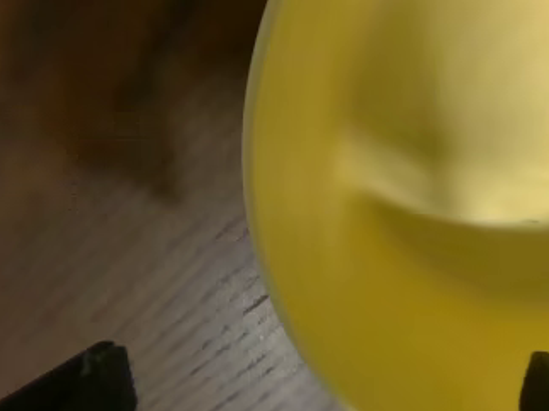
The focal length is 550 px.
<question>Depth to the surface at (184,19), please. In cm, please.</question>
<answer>Roughly 11.2 centimeters.</answer>
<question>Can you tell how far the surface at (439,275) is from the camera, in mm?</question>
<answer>Roughly 121 millimeters.</answer>
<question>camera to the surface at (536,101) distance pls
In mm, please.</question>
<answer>Roughly 112 millimeters.</answer>
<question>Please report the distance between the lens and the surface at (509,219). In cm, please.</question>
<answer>Roughly 12.1 centimeters.</answer>
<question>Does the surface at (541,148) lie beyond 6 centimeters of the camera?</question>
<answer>Yes.</answer>
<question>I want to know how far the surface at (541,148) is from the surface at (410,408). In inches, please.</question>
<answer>Roughly 2.4 inches.</answer>
